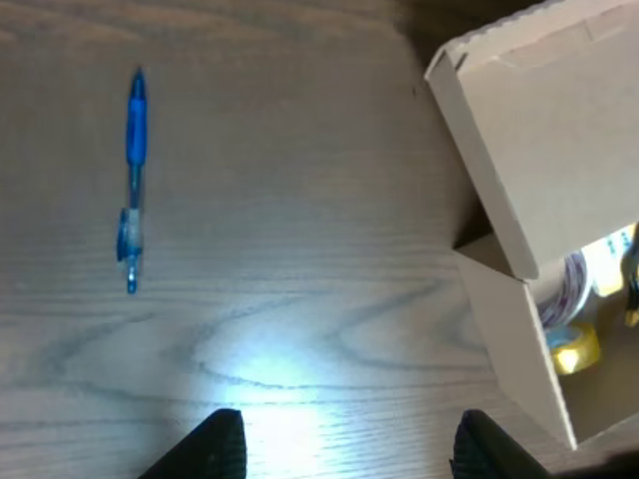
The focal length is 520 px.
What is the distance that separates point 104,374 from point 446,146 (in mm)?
297

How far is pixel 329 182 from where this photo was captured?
0.375m

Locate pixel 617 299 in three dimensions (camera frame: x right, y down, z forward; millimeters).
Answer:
(258, 52, 434)

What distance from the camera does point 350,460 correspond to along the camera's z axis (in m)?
0.419

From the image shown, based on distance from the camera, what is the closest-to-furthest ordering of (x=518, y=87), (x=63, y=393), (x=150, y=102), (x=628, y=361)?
(x=518, y=87) < (x=150, y=102) < (x=63, y=393) < (x=628, y=361)

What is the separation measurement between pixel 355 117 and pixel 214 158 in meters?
0.102

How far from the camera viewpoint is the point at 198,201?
361 millimetres

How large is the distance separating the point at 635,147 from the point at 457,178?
121mm

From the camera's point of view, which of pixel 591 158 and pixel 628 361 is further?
pixel 628 361

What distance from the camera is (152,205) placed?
1.166 feet

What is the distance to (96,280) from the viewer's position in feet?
1.173

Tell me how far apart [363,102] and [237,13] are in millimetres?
102

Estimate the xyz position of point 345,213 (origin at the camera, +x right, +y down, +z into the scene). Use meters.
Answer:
(0.020, -0.019, 0.382)

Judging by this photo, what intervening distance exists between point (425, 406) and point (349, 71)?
0.271 meters

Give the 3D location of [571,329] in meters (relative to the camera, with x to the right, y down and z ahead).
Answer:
(0.200, 0.072, 0.400)

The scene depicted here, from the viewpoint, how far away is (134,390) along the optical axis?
1.233ft

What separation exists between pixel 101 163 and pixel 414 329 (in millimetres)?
257

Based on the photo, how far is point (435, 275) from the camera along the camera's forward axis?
1.324 feet

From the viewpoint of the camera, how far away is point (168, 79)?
1.127 feet

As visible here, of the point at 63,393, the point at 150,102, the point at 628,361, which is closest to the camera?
the point at 150,102

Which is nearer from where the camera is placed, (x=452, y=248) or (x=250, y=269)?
(x=250, y=269)

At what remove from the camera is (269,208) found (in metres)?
0.371

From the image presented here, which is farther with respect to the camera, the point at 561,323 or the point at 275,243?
the point at 561,323
